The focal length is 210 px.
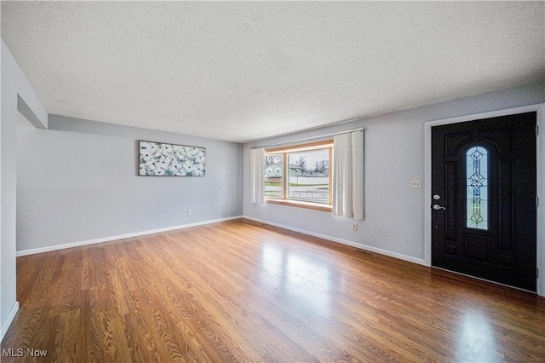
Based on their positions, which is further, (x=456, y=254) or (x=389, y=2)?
(x=456, y=254)

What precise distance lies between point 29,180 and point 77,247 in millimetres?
1292

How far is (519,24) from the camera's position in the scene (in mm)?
1428

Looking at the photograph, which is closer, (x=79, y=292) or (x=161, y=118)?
(x=79, y=292)

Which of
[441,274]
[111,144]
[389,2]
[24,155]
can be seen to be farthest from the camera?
[111,144]

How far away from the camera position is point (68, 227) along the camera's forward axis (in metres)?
3.68

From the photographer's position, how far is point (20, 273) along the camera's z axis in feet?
8.79

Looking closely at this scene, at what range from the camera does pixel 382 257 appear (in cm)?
330

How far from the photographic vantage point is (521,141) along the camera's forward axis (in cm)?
235

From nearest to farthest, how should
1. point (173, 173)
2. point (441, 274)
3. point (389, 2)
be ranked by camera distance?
point (389, 2) → point (441, 274) → point (173, 173)

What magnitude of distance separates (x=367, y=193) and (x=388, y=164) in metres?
0.58

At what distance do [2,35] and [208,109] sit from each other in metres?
1.94

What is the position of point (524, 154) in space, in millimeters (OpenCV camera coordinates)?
(2761, -293, 2334)

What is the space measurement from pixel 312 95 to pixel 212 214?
4.13 metres

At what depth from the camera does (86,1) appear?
1.24 m

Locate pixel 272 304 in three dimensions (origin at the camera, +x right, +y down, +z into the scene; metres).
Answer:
(0.00, 1.19, 2.07)

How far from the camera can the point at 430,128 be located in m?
2.97

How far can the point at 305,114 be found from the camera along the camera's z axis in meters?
3.47

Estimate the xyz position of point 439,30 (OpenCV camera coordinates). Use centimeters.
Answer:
(116, -104, 147)

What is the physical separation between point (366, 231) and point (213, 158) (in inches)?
158

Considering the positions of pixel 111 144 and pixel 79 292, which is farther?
pixel 111 144

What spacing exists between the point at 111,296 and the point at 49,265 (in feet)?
5.20

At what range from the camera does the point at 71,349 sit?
1506 millimetres
